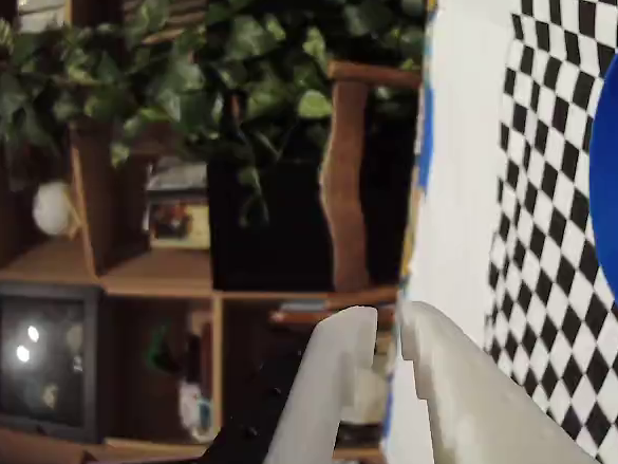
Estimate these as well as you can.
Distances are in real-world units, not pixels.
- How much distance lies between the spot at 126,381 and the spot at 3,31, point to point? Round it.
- I get 1.17 m.
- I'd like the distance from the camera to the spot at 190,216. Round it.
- About 1.47 m.
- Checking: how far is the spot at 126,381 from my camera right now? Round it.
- Its depth is about 1.76 m.
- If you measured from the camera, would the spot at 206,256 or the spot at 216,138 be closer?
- The spot at 216,138, by the look of it.
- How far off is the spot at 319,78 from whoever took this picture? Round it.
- Close to 1.01 m.
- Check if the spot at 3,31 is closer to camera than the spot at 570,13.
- No.
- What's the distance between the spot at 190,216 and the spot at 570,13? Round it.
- They're about 1.28 m apart.
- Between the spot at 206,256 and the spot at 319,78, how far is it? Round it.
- The distance is about 0.78 m.
